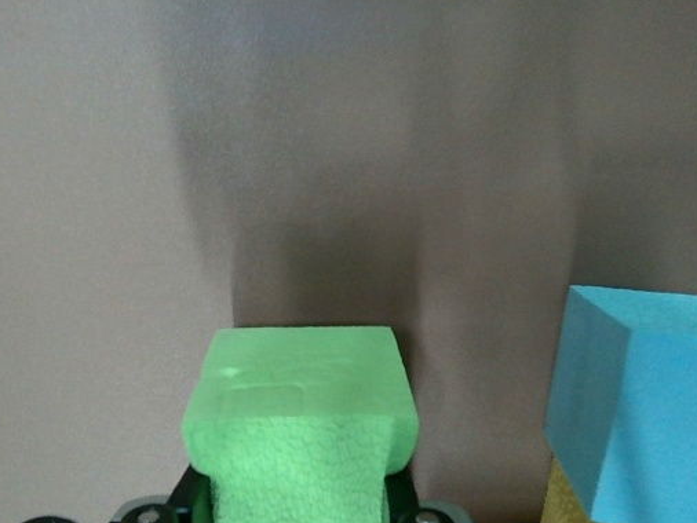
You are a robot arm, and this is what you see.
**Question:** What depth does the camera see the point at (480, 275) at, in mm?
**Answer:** 197 mm

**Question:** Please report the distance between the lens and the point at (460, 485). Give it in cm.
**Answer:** 21.3 cm

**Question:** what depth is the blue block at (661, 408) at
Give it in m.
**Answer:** 0.146 m

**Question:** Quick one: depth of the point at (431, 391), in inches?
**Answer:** 8.1 in

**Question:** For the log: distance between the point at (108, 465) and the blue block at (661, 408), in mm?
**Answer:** 197 mm

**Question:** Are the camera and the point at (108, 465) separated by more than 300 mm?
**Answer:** nope

